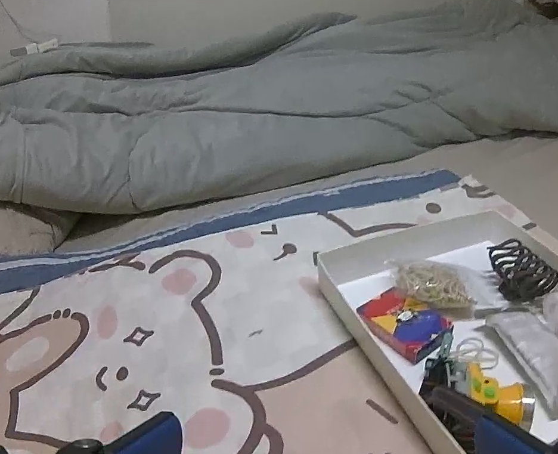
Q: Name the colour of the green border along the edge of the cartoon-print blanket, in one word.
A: Blue
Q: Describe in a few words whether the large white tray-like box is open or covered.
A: Open, with no lid on
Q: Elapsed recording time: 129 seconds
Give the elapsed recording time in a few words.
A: 129 seconds
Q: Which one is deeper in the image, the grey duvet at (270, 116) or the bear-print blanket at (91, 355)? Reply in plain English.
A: Between the bear-print blanket at (91, 355) and the grey duvet at (270, 116), the more distant from the lens is the grey duvet.
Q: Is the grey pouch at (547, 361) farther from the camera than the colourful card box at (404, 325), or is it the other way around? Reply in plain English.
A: Between the grey pouch at (547, 361) and the colourful card box at (404, 325), the more distant from the lens is the colourful card box.
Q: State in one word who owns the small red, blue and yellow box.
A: Unknown
